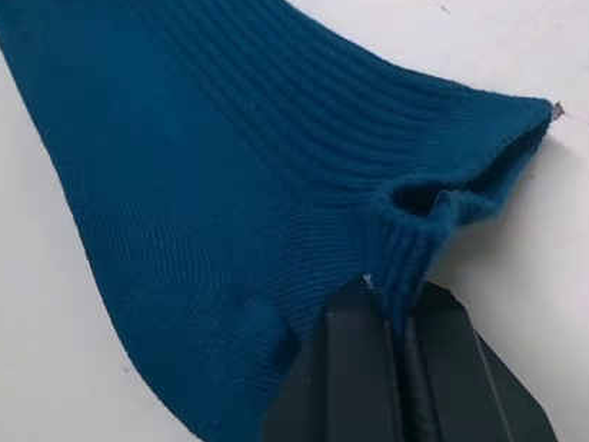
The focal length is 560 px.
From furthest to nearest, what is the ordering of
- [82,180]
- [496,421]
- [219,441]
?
[82,180] > [219,441] > [496,421]

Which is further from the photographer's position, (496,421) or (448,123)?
(448,123)

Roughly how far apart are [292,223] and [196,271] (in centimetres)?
2.1

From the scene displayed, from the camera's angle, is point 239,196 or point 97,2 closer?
point 239,196

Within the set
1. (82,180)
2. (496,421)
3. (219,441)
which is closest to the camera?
(496,421)

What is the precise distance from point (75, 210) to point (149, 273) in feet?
0.103

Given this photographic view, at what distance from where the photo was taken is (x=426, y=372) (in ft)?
0.214

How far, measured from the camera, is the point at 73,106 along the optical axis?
151 mm

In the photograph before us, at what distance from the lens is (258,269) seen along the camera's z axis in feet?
0.359

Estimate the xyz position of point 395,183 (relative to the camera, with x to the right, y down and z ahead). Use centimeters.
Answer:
(1.6, -0.6, 8.7)

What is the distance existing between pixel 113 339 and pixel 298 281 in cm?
4.1

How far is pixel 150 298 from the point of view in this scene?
0.109 meters

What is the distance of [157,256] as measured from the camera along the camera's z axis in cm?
11.5

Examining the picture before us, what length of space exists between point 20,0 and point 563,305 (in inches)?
7.10

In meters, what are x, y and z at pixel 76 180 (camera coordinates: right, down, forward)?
(-0.050, -0.009, 0.134)

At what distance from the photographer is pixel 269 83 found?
0.135m

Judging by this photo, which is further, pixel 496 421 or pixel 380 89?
pixel 380 89

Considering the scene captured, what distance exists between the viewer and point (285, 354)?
96mm

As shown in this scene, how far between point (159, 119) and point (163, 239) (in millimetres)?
38

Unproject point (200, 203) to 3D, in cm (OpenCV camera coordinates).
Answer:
(-2.0, -0.4, 12.3)

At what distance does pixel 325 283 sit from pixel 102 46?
0.107 m

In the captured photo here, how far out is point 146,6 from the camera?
16.8cm

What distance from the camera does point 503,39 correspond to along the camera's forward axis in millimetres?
134
